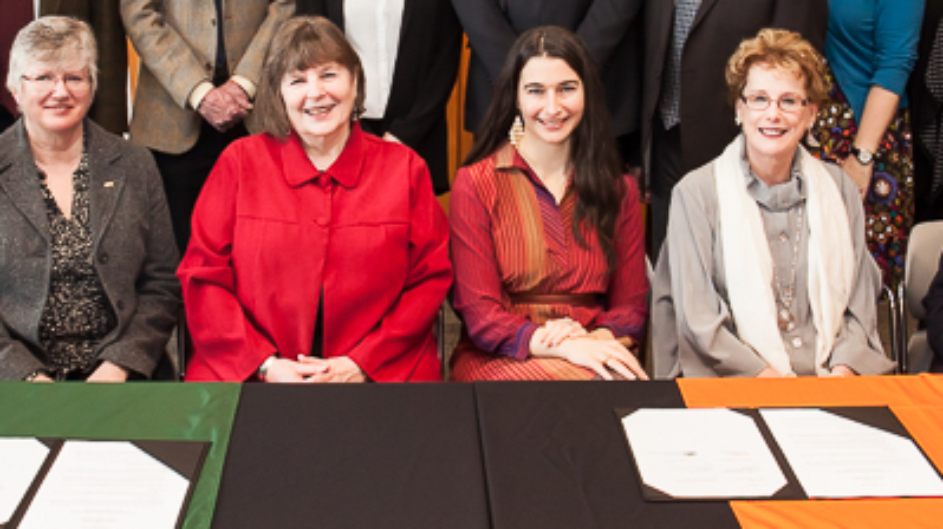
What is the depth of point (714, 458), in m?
1.84
